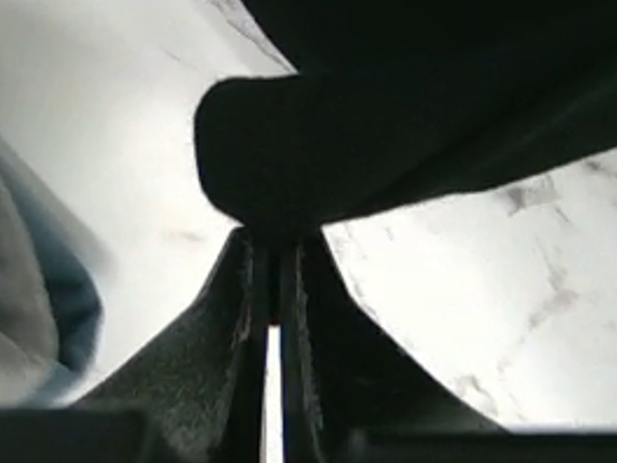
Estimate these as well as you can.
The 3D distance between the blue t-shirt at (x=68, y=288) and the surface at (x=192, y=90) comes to 2.6 inches.
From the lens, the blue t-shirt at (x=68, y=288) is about 9.9 inches away.
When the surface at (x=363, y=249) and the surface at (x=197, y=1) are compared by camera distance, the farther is the surface at (x=363, y=249).
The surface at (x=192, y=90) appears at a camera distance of 8.9 inches.
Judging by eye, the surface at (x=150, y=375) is 3.4 inches from the camera.
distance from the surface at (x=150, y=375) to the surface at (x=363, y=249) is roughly 6.6 inches
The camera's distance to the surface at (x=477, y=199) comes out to 9.2 inches.
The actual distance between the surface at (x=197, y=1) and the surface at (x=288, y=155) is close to 3.1 inches.
